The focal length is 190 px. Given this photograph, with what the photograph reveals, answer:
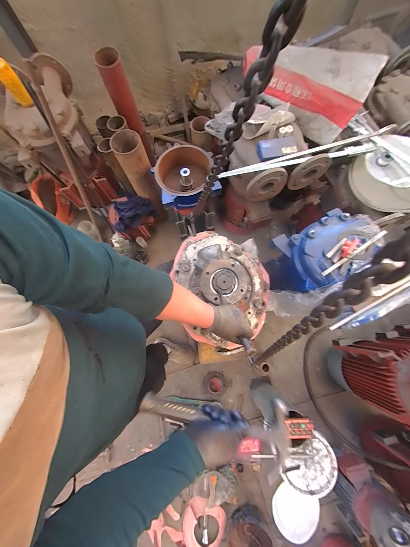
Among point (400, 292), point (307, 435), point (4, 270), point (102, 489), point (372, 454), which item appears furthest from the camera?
point (372, 454)

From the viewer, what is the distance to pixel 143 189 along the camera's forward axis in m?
1.169

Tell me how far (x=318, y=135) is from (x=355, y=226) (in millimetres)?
508

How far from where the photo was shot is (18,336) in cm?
17.7

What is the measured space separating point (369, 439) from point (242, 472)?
2.447 feet

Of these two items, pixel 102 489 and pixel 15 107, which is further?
pixel 15 107

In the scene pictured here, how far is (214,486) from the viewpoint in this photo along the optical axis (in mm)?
1000

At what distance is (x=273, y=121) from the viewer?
801mm

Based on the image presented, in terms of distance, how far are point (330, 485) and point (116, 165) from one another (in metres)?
1.995

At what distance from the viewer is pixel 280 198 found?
1376 millimetres

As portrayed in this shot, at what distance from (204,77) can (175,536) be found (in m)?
3.174

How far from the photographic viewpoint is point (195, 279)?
2.561ft

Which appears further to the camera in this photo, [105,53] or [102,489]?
[105,53]

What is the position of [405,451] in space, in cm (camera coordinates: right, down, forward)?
(94.5, 84.3, 89.4)

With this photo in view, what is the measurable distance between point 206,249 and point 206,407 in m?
0.494

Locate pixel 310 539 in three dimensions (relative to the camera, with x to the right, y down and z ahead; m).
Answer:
(0.578, 1.459, 1.017)

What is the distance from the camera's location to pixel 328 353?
4.179 ft

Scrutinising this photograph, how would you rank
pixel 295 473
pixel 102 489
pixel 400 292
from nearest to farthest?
pixel 102 489 → pixel 400 292 → pixel 295 473

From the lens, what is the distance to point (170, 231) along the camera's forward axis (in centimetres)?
151.3

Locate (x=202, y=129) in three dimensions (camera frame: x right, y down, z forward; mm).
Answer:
(-13, -734, 994)

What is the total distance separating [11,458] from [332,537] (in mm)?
1726

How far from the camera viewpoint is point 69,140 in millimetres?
940
